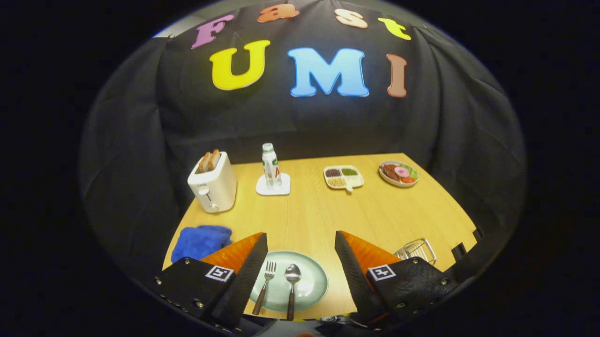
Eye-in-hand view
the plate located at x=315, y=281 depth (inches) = 9.7
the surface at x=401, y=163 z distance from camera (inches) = 25.1
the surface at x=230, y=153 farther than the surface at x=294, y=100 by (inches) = 4.4
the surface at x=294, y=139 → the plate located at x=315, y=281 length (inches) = 25.2
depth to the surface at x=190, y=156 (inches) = 26.3
